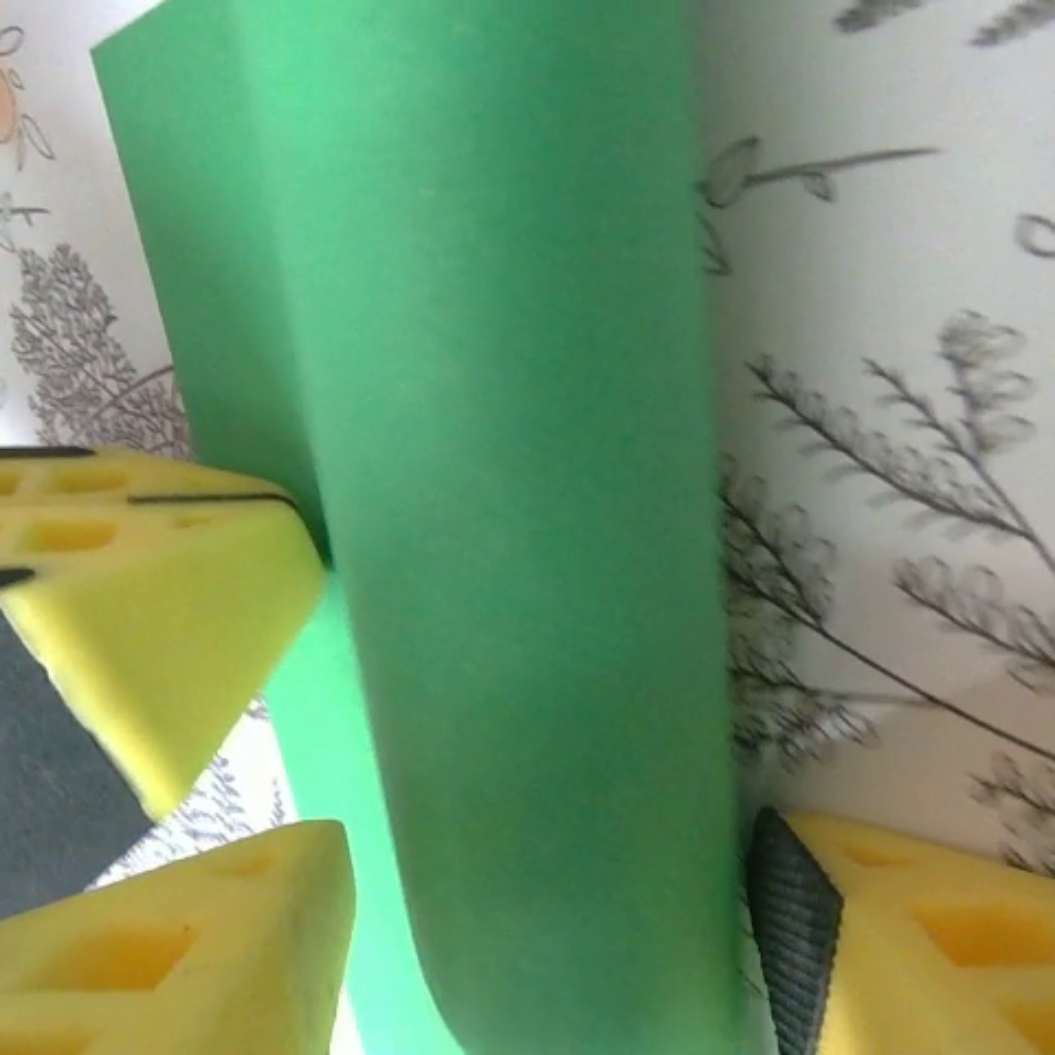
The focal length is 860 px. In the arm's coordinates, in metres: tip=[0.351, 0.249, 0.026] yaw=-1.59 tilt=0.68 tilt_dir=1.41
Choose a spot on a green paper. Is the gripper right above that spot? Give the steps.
Green paper: pixel (489, 198)
Going straight down, the gripper lands at: (558, 853)
Offset right in the image ≈ 0.001 m
Offset up in the image ≈ 0.067 m
Image right, in the arm's axes = (cos(yaw), sin(yaw)) = (cos(-1.59), sin(-1.59)) = (-0.019, -1.000)
Image up, in the arm's axes = (-sin(yaw), cos(yaw)) = (1.000, -0.019)
Move = offset right × image right + offset up × image up = 0.001 × (-0.019, -1.000) + 0.067 × (1.000, -0.019) = (0.067, -0.002) m
Target = tip + move = (0.351, 0.249) + (0.067, -0.002) = (0.418, 0.247) m
Distance to move = √(0.067² + (-0.002)²) = 0.067 m
Lined up (within 0.02 m)? 0.067 ≥ 0.02, so no
